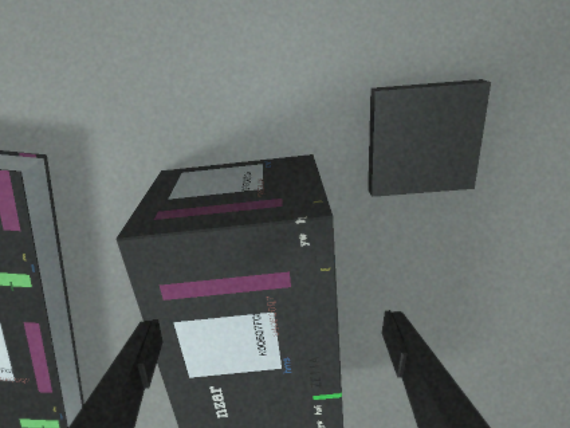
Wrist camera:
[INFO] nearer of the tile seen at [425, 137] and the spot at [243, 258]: the spot at [243, 258]
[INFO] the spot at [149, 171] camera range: 222 mm
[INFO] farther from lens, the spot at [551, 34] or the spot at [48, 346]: the spot at [48, 346]
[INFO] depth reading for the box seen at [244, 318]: 175 mm
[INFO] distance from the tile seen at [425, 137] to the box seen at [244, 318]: 130 mm
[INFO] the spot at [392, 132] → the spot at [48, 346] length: 236 mm
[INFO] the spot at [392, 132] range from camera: 208 mm
